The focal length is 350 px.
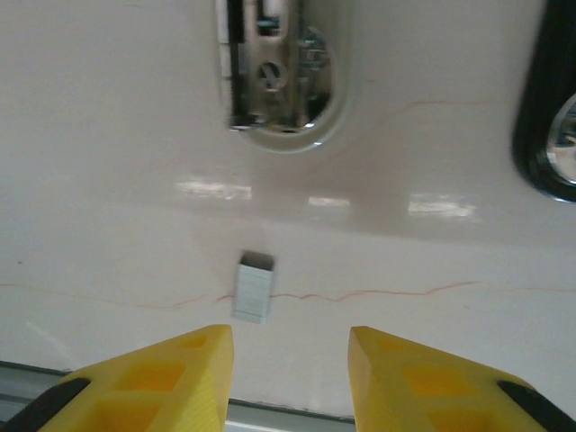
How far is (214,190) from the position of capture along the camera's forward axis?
0.392ft

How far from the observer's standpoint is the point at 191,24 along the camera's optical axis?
9.6 cm

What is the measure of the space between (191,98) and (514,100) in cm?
9.0

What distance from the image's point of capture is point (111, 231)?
13.5 cm

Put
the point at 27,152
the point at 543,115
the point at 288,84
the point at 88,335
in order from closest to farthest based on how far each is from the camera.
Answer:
1. the point at 288,84
2. the point at 543,115
3. the point at 27,152
4. the point at 88,335

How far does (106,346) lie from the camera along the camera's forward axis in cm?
16.9

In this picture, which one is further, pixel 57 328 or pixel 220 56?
pixel 57 328

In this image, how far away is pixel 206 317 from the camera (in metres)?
0.149

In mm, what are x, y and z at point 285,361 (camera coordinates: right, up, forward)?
(0, -64, 154)

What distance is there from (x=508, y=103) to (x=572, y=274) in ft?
0.208

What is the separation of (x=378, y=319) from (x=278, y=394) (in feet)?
0.220

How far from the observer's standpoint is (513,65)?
89 millimetres

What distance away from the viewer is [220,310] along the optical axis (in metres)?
0.146

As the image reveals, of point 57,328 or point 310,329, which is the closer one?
point 310,329

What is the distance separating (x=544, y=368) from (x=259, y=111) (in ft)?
0.478

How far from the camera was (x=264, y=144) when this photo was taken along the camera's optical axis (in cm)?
10.4

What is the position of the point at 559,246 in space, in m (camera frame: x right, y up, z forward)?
(0.086, -0.009, 0.110)
